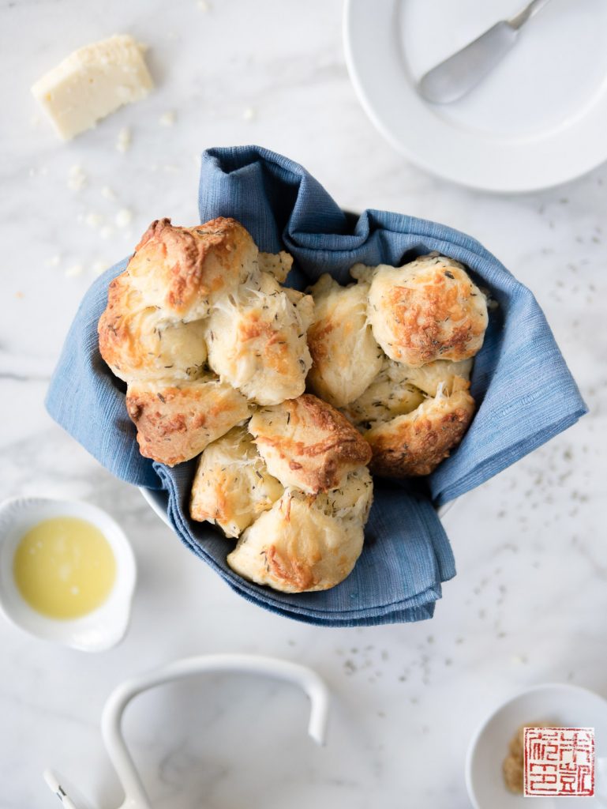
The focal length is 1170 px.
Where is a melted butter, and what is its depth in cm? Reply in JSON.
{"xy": [64, 567], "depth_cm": 66.3}
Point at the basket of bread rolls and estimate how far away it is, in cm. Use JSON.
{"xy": [289, 389], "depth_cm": 50.1}
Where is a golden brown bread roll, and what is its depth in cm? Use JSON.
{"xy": [403, 359], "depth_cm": 52.1}
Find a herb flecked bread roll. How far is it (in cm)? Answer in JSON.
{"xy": [202, 333], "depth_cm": 50.3}
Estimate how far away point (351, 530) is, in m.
0.53
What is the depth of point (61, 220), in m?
0.65
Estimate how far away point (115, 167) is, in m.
0.65
